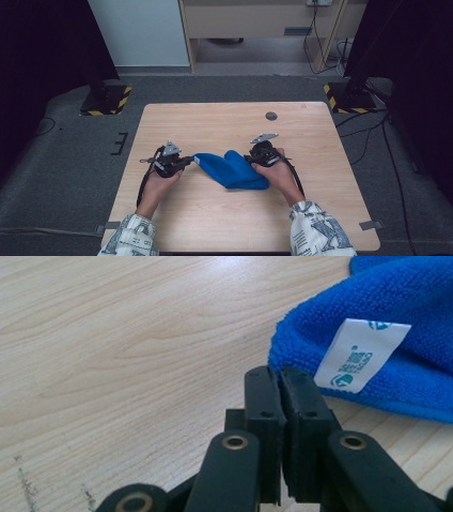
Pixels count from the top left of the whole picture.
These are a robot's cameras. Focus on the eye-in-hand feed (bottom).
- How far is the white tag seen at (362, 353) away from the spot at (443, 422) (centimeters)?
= 8
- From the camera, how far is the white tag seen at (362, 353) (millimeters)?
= 103
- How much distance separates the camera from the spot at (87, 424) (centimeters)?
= 15
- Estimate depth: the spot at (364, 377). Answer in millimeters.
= 117
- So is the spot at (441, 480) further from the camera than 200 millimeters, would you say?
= No.
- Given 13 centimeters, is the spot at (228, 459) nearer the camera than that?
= Yes.
